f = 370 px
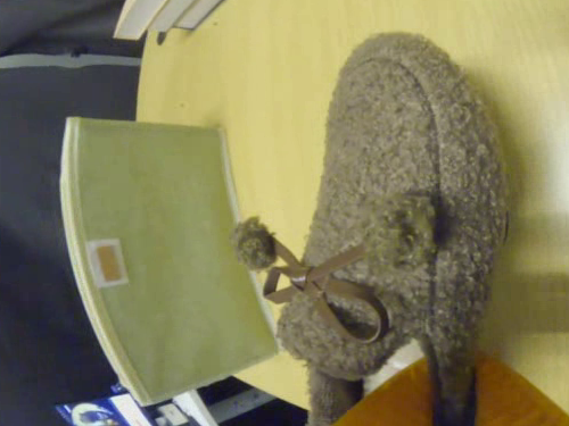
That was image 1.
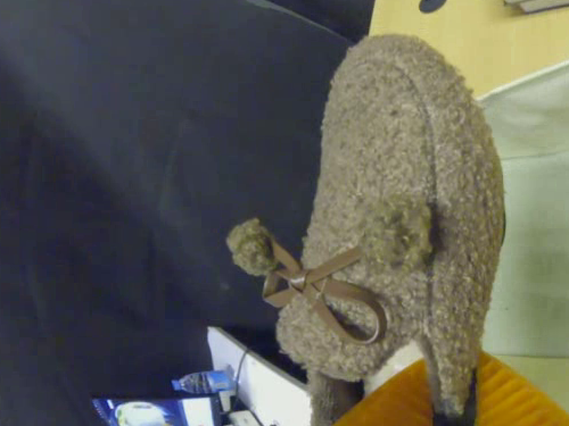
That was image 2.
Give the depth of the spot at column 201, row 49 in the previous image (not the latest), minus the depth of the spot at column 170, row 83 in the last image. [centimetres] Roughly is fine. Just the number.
-35
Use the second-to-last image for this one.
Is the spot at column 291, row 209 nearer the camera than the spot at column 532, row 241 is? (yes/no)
No
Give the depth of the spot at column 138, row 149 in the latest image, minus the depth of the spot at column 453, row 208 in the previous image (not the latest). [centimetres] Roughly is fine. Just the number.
73
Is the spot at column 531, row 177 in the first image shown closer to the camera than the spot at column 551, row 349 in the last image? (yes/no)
Yes
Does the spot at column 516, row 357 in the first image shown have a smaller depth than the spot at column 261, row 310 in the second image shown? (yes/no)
Yes
